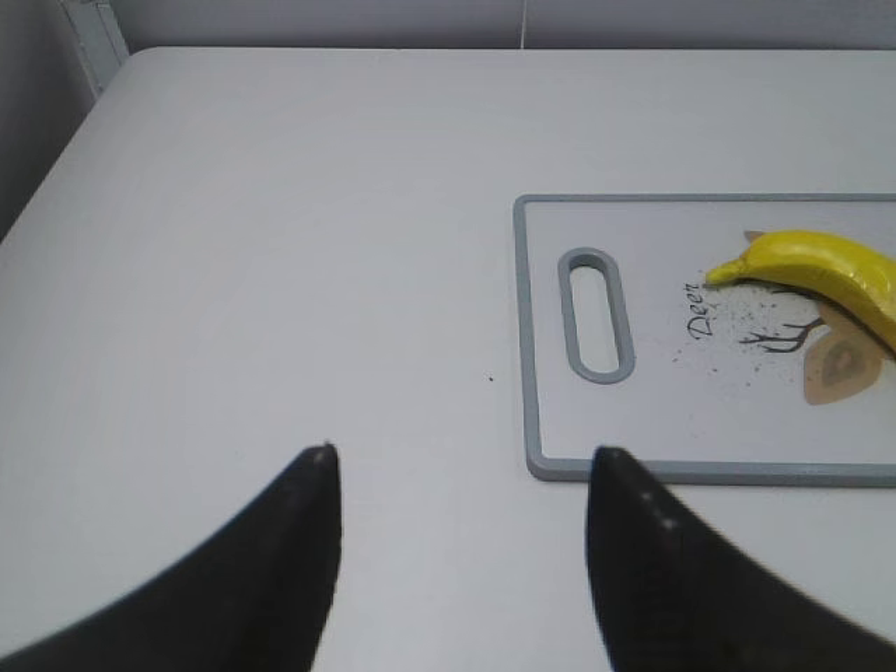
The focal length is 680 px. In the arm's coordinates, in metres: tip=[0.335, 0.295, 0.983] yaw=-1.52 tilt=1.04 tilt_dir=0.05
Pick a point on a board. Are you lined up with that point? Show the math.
Board: pixel (658, 420)
Going straight down, the gripper lands: below the picture
Gap right in the picture ~ 0.112 m
Gap up in the picture ~ 0.148 m
Picture right, in the arm's axes = (cos(yaw), sin(yaw)) = (cos(-1.52), sin(-1.52)) = (0.051, -0.999)
Picture up, in the arm's axes = (-sin(yaw), cos(yaw)) = (0.999, 0.051)
Move = gap right * picture right + gap up * picture up = 0.112 * (0.051, -0.999) + 0.148 * (0.999, 0.051) = (0.154, -0.104) m
New position = tip + move = (0.335, 0.295) + (0.154, -0.104) = (0.489, 0.191) m
Length of the move = sqrt(0.154**2 + (-0.104)**2) = 0.186 m
Lined up (within 0.02 m)? 0.186 >= 0.02, so no
